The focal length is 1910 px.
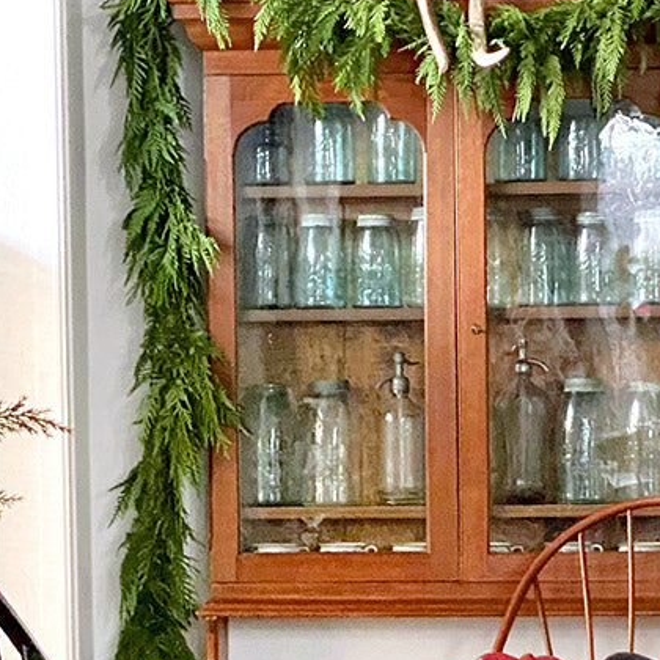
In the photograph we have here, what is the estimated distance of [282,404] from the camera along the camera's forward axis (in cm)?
361

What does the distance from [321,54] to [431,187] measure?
318 millimetres

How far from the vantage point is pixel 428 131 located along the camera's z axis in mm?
3498

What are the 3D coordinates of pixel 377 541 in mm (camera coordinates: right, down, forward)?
(89, 391, 3550)

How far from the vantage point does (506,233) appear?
355cm

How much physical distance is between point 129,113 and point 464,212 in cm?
65

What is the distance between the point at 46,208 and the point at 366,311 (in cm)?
62

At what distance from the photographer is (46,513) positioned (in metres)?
3.47

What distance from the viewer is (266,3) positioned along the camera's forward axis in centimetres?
339

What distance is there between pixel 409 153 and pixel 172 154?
0.44 m

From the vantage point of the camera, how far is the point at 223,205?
11.6ft

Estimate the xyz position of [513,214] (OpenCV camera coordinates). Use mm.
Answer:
(341, -215, 3547)

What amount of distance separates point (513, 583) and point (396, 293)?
579 millimetres

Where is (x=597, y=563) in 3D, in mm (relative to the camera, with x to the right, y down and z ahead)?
(486, 423, 3454)

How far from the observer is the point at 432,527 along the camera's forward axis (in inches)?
138

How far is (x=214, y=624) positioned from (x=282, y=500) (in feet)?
0.87

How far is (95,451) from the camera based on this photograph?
3684 millimetres

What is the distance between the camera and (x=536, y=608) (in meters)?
3.50
